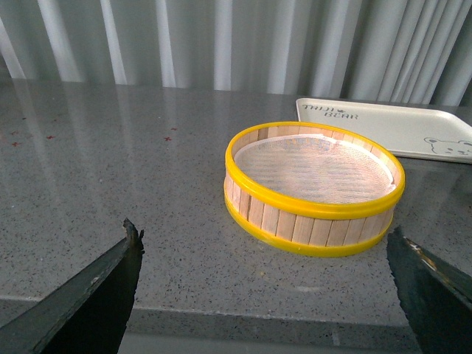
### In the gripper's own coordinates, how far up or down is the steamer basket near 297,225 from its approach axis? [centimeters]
It's 11.5 cm down in the gripper's frame.

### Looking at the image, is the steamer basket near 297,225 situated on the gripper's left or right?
Going by the photo, right.

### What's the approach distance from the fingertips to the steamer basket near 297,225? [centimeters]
Approximately 15.5 cm.

